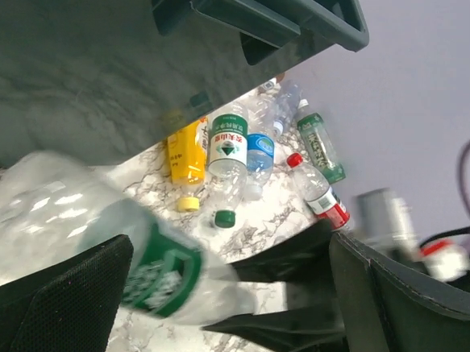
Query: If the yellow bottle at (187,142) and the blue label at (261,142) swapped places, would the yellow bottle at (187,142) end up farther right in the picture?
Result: yes
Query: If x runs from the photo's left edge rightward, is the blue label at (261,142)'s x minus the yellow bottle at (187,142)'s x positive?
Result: yes
